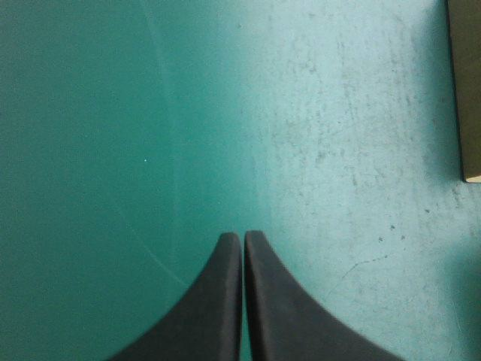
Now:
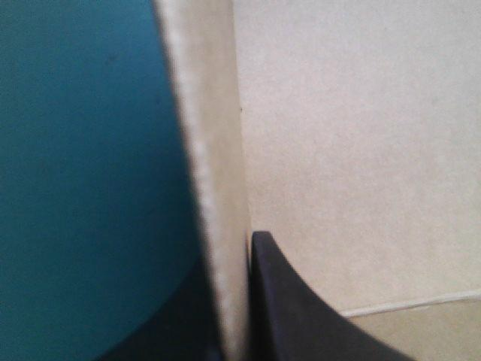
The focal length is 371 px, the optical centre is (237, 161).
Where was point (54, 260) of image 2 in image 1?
hidden
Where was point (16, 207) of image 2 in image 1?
hidden
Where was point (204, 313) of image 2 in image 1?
on the gripper
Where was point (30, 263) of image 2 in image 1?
hidden
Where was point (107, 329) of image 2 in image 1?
out of view
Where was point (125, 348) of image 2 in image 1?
on the gripper
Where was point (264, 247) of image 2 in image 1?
on the gripper
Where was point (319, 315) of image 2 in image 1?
on the gripper
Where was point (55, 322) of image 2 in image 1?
out of view
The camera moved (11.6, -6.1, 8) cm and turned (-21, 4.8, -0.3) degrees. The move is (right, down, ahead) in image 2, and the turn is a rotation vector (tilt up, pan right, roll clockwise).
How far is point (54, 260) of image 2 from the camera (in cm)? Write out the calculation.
Same point in image 1: hidden, so can't triangulate
Depth by eye ≈ 22.9 cm
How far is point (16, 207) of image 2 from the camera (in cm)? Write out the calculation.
Same point in image 1: hidden, so can't triangulate
Depth by eye ≈ 22.2 cm
